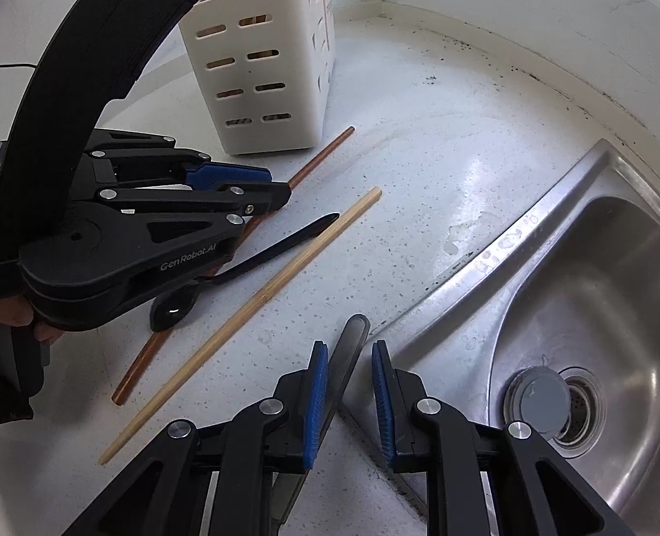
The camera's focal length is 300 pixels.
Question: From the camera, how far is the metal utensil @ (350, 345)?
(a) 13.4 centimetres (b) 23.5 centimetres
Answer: (a)

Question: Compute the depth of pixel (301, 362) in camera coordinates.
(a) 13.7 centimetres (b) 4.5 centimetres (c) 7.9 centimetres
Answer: (a)

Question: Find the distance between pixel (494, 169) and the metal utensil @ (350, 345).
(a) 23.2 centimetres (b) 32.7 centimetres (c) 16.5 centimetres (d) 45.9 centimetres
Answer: (c)

